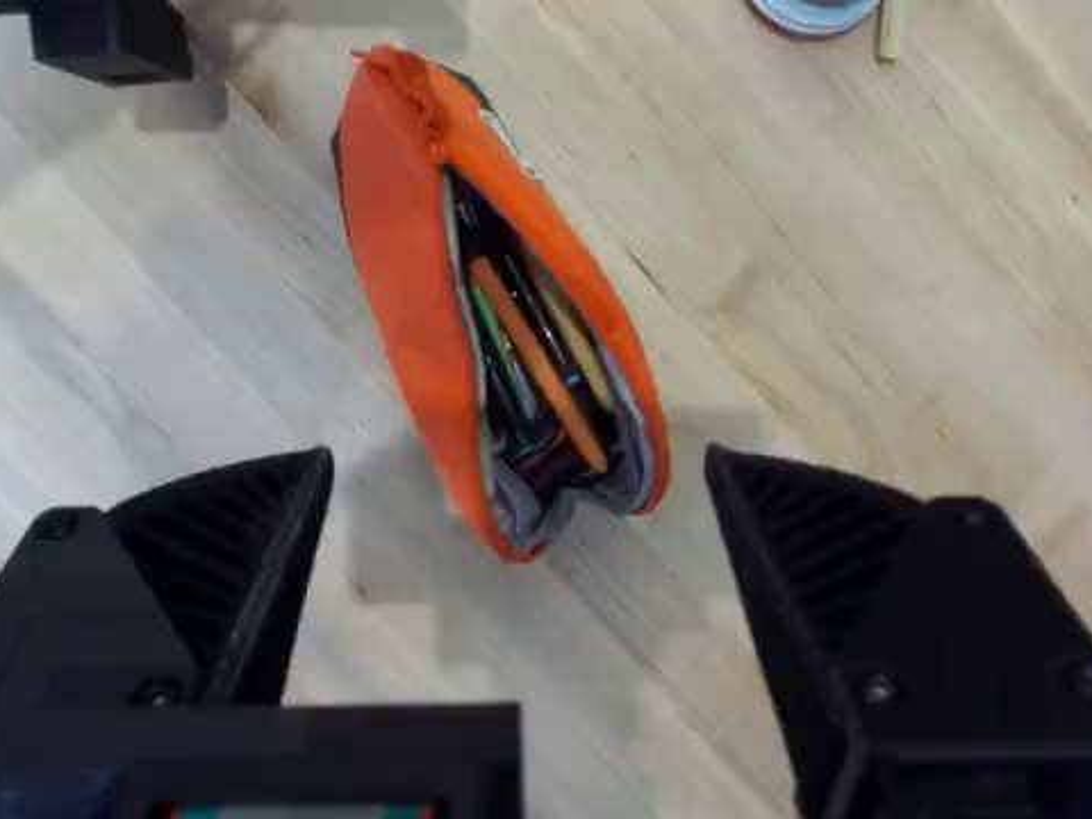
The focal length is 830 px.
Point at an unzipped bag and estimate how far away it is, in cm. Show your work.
Location: (451, 319)
Edges: (390, 47), (575, 502)
Size in pixels = √((575 - 390)² + (502 - 47)²) = 491 px
Actual size ≈ 21.3 cm
Depth = focal length × actual size / size in pixels = 830 × 21.3 / 491 = 36.0 cm
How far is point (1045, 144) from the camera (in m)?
0.430
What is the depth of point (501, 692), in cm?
41.1
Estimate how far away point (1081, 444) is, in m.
0.429
